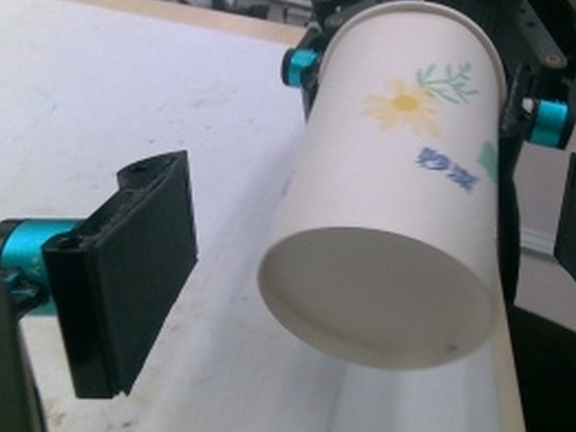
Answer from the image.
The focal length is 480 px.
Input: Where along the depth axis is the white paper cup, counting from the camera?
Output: around 10.0 centimetres
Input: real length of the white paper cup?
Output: around 10.2 centimetres
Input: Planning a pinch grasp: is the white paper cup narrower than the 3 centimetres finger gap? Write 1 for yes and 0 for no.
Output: 0
